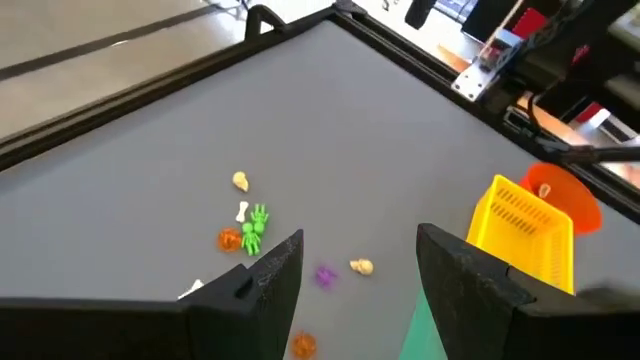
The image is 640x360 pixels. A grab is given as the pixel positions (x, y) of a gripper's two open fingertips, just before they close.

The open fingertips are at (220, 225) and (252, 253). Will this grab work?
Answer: Yes

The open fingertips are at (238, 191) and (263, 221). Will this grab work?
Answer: No

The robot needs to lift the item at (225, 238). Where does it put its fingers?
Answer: [[234, 218], [264, 248]]

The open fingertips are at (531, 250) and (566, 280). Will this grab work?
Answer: Yes

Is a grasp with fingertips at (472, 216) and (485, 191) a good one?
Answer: No

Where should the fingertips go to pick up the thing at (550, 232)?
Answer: [[445, 238], [490, 240]]

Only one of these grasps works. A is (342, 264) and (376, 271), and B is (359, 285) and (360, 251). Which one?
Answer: B

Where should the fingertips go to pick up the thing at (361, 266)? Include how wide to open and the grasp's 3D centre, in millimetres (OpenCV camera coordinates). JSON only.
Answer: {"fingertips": [[359, 282], [360, 254]], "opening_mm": 33, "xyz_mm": [41, 93, 355]}

